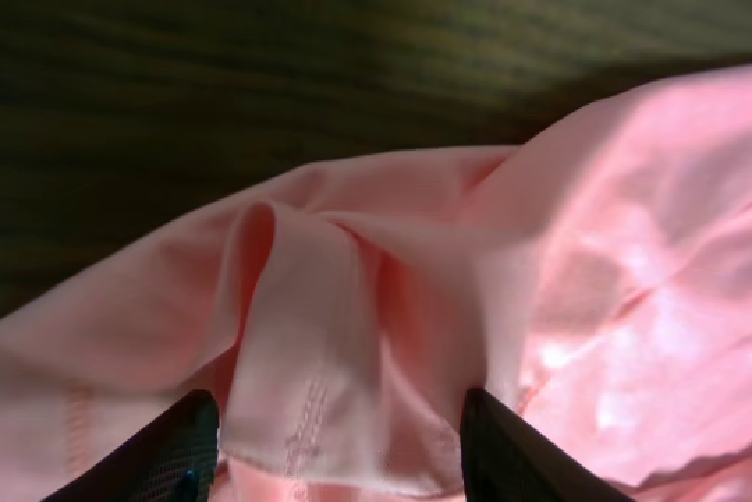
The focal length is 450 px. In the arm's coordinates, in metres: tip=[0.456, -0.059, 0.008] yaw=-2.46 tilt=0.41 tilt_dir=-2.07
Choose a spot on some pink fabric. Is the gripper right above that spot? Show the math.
Pink fabric: at (542, 271)
Going straight down, the gripper lands at: (327, 412)
Error right in the image ≈ 0.053 m
Error up in the image ≈ 0.025 m
Image right, in the arm's axes = (cos(yaw), sin(yaw)) = (cos(-2.46), sin(-2.46)) = (-0.777, -0.630)
Image up, in the arm's axes = (-sin(yaw), cos(yaw)) = (0.630, -0.777)
Move = error right × image right + error up × image up = 0.053 × (-0.777, -0.630) + 0.025 × (0.630, -0.777) = (-0.025, -0.053) m
Goal = tip + move = (0.456, -0.059) + (-0.025, -0.053) = (0.431, -0.112) m
Length of the move = √((-0.025)² + (-0.053)²) = 0.059 m
Lined up (within 0.02 m)? 0.059 ≥ 0.02, so no
